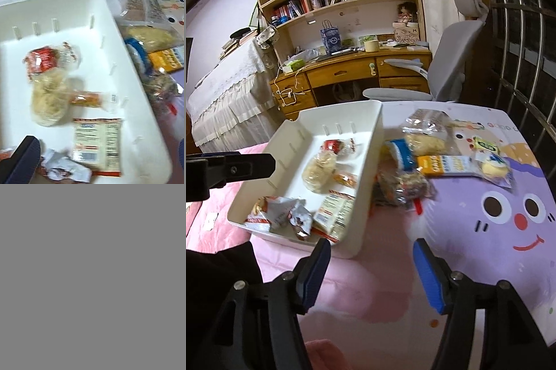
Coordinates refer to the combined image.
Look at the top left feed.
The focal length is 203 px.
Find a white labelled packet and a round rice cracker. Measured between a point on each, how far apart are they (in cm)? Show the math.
White labelled packet: at (99, 142), depth ≈ 27.3 cm
Round rice cracker: at (47, 103), depth ≈ 26.0 cm
Difference across the image ≈ 8.7 cm
Depth difference = 27.3 - 26.0 = 1.3 cm
Total distance = √(difference across the image² + depth difference²) = √(8.7² + 1.3²) = 8.8 cm
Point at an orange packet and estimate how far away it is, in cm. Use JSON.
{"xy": [174, 56], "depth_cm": 36.0}
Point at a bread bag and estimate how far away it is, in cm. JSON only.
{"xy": [144, 8], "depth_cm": 36.5}
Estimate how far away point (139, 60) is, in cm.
32.7
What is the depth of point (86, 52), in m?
0.363
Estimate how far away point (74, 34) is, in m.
0.380
